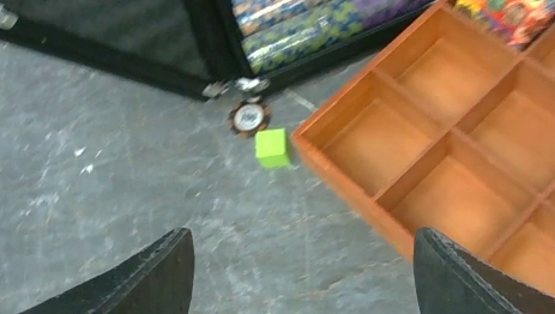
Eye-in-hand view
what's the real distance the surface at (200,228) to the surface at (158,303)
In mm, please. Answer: My estimate is 349 mm.
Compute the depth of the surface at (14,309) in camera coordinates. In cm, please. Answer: Roughly 47.0 cm from the viewpoint.
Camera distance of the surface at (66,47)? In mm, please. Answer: The surface at (66,47) sits about 366 mm away.
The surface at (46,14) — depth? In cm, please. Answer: 35.8 cm or so.
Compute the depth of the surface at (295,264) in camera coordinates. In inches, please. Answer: Its depth is about 16.6 in.
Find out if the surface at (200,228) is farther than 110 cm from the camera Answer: No
